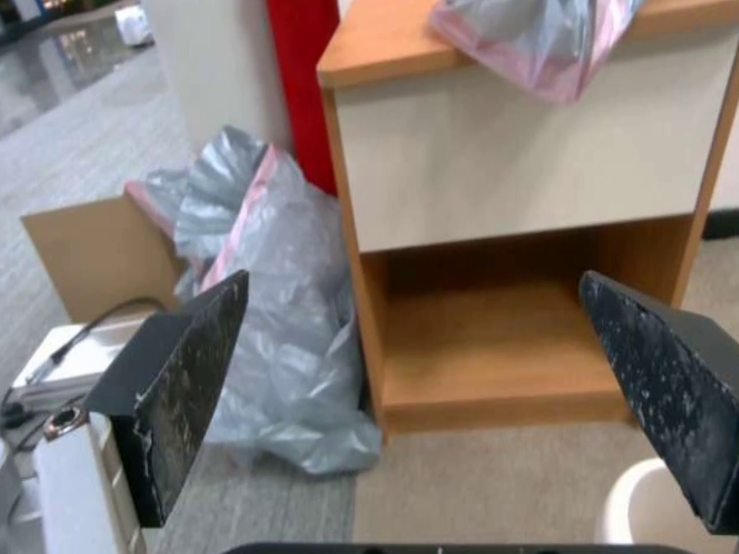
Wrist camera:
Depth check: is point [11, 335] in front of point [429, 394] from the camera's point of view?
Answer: no
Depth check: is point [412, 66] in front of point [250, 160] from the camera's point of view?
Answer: yes
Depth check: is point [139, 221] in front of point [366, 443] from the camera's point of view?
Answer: no
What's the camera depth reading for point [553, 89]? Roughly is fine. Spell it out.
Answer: twenty-eight centimetres
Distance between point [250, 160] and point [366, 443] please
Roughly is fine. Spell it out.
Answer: fifty-three centimetres
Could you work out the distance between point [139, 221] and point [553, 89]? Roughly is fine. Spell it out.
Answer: eighty-two centimetres
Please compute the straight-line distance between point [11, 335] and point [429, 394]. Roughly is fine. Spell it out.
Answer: one hundred four centimetres
